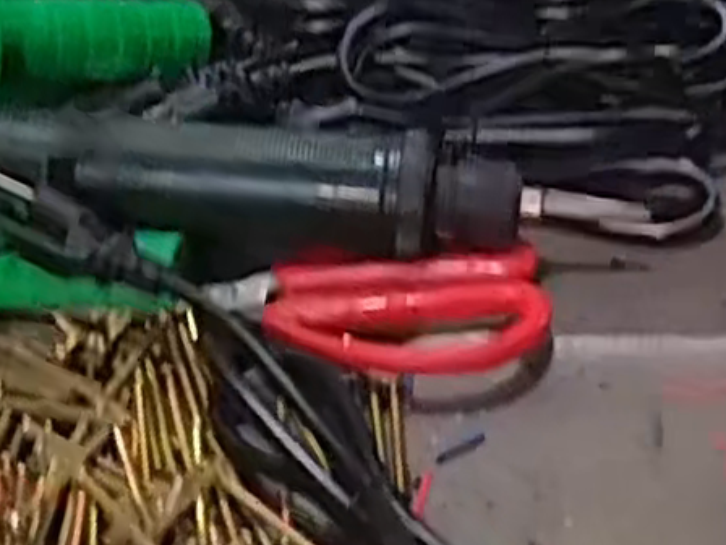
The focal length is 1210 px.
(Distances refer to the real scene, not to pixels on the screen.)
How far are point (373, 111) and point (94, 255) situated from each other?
0.422 feet

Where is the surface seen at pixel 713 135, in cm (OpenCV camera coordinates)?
(13.4, -5.3, 46.9)

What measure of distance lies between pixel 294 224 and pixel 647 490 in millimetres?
149

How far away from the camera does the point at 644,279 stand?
0.413 meters

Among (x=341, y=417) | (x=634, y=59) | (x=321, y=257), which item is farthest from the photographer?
(x=634, y=59)

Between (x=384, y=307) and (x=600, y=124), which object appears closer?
(x=384, y=307)

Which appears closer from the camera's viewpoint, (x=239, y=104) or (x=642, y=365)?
(x=642, y=365)

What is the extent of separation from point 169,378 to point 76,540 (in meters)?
0.079

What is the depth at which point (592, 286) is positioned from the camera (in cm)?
40.7

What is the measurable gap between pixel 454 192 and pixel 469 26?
9.7 centimetres

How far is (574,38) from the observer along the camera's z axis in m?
0.473

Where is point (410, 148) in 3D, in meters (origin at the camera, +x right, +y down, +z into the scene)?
(0.016, -0.042, 0.407)

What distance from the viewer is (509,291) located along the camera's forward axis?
15.29 inches

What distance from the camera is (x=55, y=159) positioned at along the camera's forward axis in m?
0.401

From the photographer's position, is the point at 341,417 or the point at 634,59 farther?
the point at 634,59

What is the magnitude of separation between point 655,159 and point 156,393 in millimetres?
204

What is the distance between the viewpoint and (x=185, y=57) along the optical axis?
1.606 ft

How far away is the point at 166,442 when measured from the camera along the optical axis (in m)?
0.355

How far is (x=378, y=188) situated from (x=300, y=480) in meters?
0.119

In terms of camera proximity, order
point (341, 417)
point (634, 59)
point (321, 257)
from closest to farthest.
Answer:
point (341, 417), point (321, 257), point (634, 59)

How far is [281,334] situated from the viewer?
0.376 metres

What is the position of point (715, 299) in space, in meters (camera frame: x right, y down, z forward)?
(0.112, 0.008, 0.392)

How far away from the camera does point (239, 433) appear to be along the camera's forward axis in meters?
0.338
